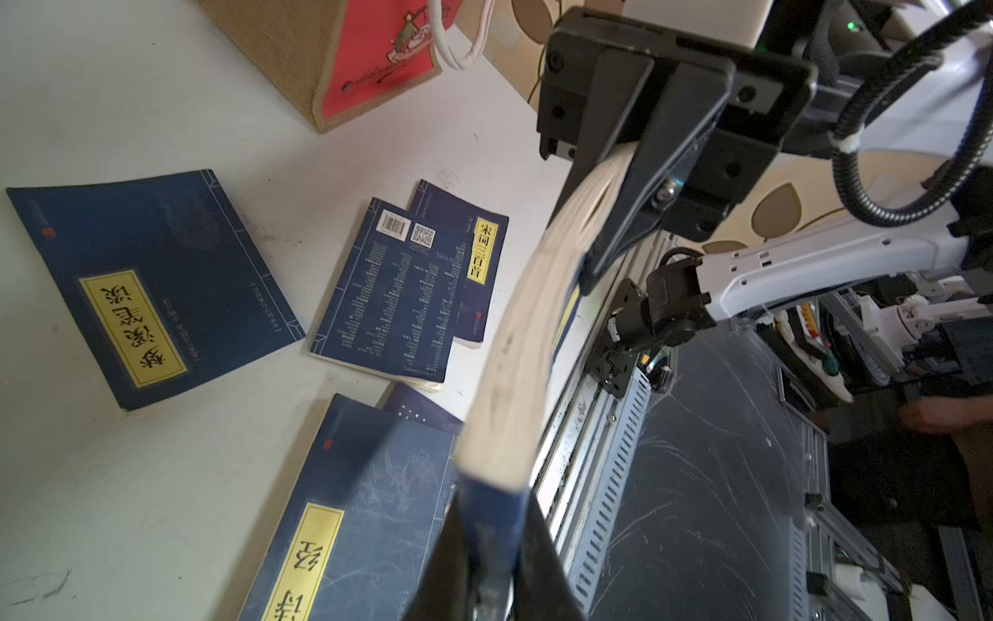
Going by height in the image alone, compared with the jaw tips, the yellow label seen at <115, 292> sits higher.
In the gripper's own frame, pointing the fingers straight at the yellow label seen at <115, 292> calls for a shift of 30 centimetres left and 2 centimetres down.
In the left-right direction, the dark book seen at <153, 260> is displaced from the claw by 29 centimetres left.
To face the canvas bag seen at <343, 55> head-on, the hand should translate 16 centimetres left and 15 centimetres up.
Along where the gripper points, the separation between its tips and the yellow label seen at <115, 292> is 18 centimetres.
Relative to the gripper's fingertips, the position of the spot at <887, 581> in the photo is lower.
